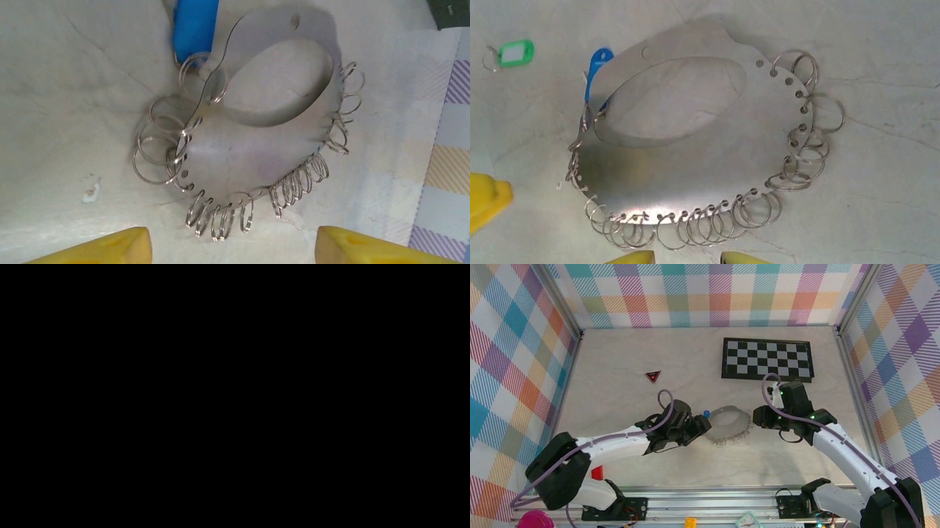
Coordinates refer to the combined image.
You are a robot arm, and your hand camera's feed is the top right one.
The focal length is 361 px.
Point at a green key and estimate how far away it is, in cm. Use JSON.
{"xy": [514, 52], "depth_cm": 33.3}
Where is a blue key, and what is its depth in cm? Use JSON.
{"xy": [599, 64], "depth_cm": 28.0}
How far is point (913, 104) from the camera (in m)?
0.174
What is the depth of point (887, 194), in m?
0.177
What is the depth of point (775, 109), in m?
0.208
